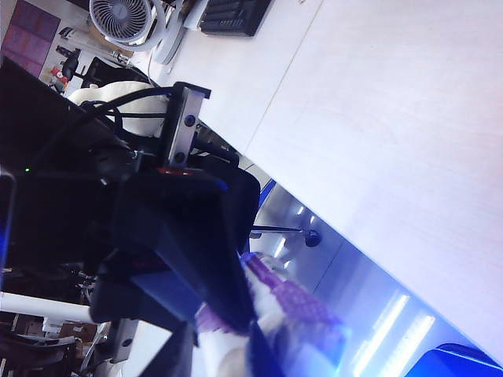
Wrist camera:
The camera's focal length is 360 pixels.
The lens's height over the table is 24.8 centimeters.
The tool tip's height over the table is 19.6 centimeters.
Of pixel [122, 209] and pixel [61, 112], pixel [61, 112] is higher.
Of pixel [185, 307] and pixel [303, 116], pixel [185, 307] is higher.
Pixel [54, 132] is 25.1 centimeters above the table.
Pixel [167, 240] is 19.3 centimeters above the table.
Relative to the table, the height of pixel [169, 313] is 17.9 centimeters.
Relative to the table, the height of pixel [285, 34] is 0.0 centimeters.
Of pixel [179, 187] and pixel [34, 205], pixel [179, 187] is lower.
